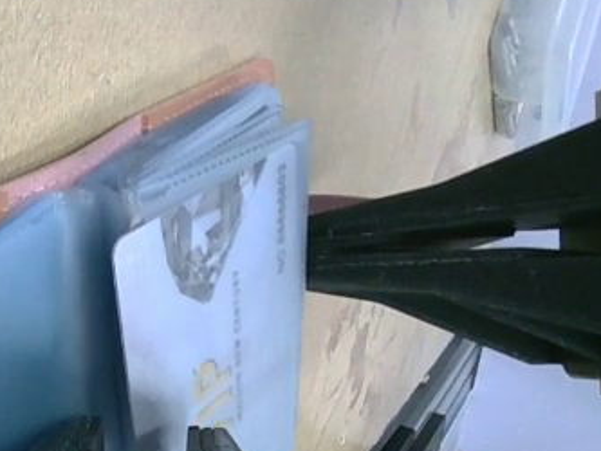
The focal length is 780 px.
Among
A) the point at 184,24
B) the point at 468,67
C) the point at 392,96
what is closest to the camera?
the point at 184,24

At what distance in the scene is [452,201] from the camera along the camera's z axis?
17.1 cm

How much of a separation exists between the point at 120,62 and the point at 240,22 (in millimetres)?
49

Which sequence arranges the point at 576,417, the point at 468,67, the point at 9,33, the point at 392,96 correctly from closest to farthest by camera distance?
the point at 9,33 → the point at 392,96 → the point at 468,67 → the point at 576,417

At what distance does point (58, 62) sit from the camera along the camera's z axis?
0.413ft

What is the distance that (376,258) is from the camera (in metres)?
0.178

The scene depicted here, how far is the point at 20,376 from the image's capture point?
11.4 cm

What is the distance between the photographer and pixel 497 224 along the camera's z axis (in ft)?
0.556

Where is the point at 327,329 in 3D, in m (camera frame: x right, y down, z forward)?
(0.010, 0.041, 0.308)

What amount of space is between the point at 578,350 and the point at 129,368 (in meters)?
0.102

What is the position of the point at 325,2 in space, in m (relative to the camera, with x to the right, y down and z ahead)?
(0.006, -0.063, 0.231)

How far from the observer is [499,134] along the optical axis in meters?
0.602

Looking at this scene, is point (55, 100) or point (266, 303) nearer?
point (55, 100)

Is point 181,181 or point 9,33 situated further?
point 181,181

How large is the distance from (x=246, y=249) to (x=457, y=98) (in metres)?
0.312

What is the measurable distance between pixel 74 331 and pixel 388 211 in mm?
79

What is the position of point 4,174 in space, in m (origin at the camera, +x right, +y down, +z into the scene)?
(-0.047, -0.008, 0.118)

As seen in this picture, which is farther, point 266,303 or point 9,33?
point 266,303

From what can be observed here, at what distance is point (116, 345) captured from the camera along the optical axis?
13.5 cm

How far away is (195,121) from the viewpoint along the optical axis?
15.4 centimetres

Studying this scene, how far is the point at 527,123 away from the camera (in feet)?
1.826

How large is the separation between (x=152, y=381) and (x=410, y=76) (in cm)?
23.2
